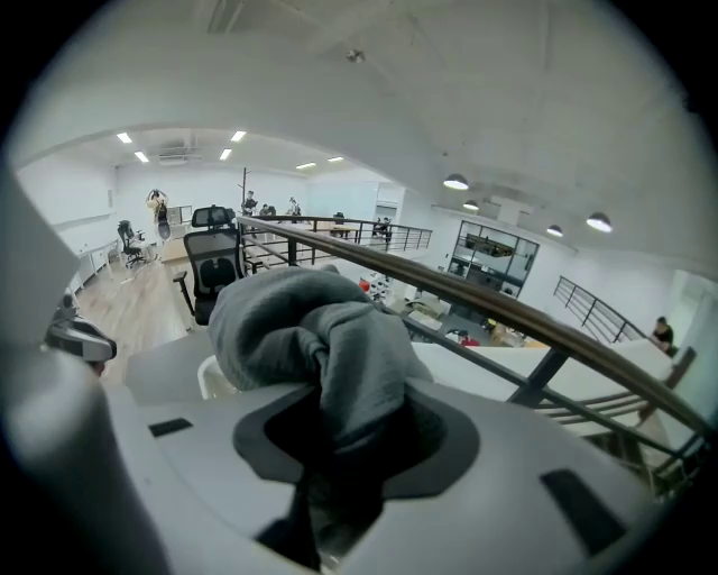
Give me the depth of the grey garment at (309,325). Give it in inches.
About 4.2 inches.
Give me the depth of the point at (309,370). Give it in inches.
About 3.9 inches.
Give me the depth of the point at (334,367). Give it in inches.
About 3.5 inches.
Give me the depth of the point at (214,225). Give it in inches.
About 47.9 inches.
